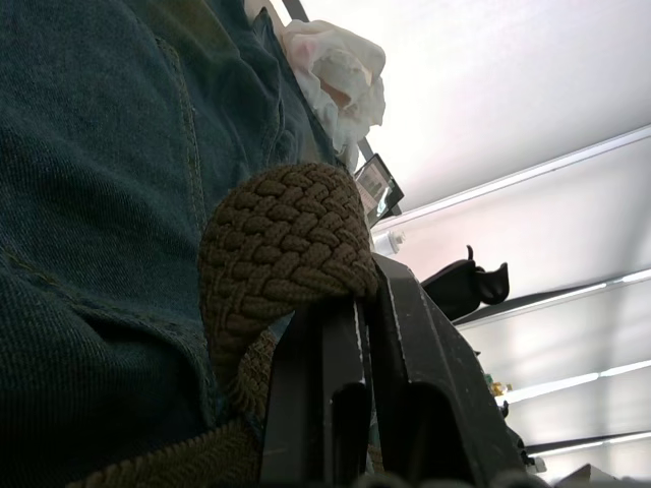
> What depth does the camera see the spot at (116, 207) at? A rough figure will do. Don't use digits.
one hundred thirty-nine millimetres
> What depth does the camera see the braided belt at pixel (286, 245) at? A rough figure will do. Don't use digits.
seventy-five millimetres
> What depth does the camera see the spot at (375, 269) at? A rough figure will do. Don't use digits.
eighty-one millimetres
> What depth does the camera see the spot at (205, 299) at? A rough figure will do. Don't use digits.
seventy-nine millimetres
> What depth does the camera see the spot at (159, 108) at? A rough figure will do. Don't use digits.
one hundred ninety-seven millimetres
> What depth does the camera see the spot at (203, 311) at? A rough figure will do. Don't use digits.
seventy-nine millimetres
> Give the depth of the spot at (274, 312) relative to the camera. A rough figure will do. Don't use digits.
seventy millimetres
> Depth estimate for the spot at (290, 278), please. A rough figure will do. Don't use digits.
seventy-one millimetres
